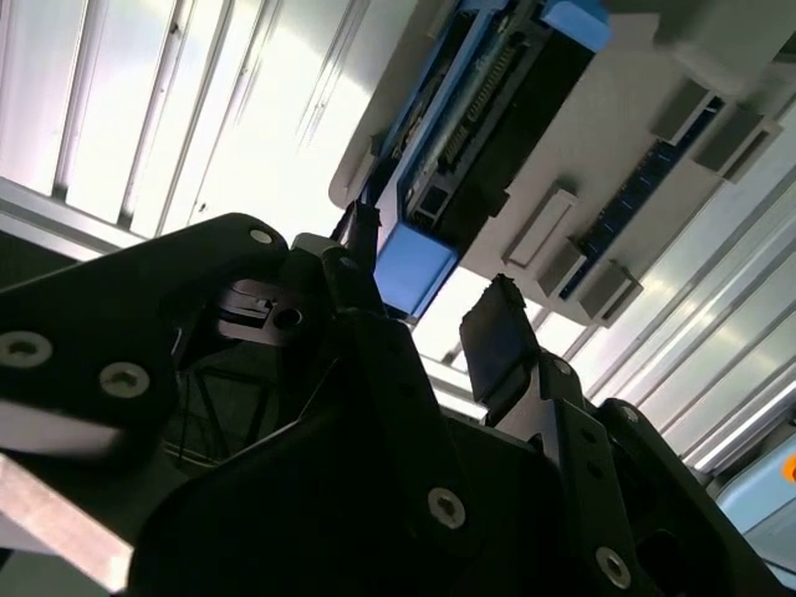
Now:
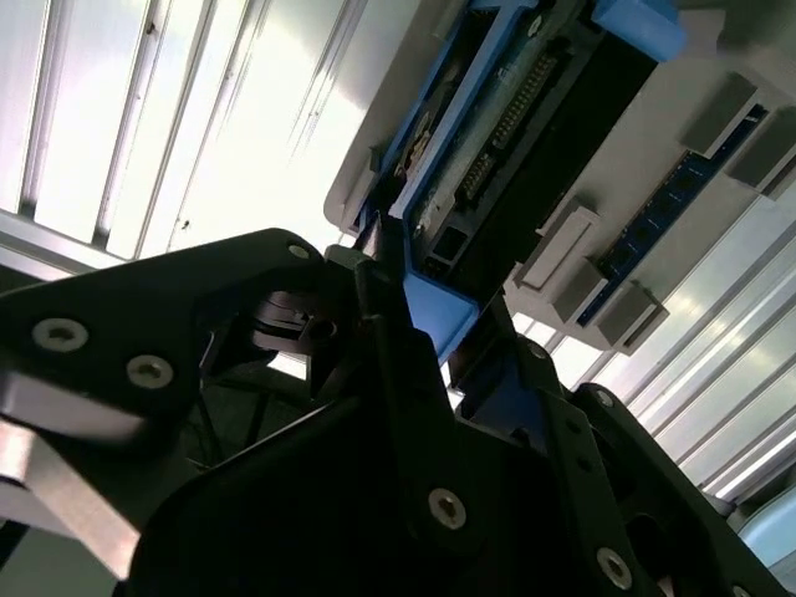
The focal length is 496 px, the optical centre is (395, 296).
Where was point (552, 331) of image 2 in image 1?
[539, 307]
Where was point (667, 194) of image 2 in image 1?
[638, 178]
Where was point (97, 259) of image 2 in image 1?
[122, 238]
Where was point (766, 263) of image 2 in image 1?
[733, 244]
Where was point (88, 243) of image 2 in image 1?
[114, 223]
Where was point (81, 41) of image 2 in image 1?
[113, 41]
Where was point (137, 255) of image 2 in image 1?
[157, 236]
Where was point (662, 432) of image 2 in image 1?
[644, 403]
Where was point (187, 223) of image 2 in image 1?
[203, 205]
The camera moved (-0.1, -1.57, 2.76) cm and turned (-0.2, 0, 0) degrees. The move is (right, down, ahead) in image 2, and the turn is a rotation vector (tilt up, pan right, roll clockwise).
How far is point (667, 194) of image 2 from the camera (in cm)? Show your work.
In image 1: (638, 178)
Lens distortion: small
With the camera's turn undone = (638, 178) rotated by (0.2, 0, 0) degrees = (638, 176)
Parallax in x = 638 − 667 = -29 px
Pixels from centre = 638 − 395 = 243 px
Depth = (focal length × move right − pixels from centre × move ahead) / parallax = (496 × (-0.1) − 243 × 2.76) / (-29) = (-49.6 − 670.68) / (-29) = -720.28 / (-29) = 24.8 cm
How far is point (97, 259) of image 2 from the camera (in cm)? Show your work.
In image 1: (122, 238)
Lens distortion: small
With the camera's turn undone = (122, 238) rotated by (0.2, 0, 0) degrees = (122, 236)
Parallax in x = 122 − 97 = 25 px
Pixels from centre = 122 − 395 = -273 px
Depth = (focal length × move right − pixels from centre × move ahead) / parallax = (496 × (-0.1) − (-273) × 2.76) / 25 = (-49.6 − (-753.48)) / 25 = 703.88 / 25 = 28.2 cm
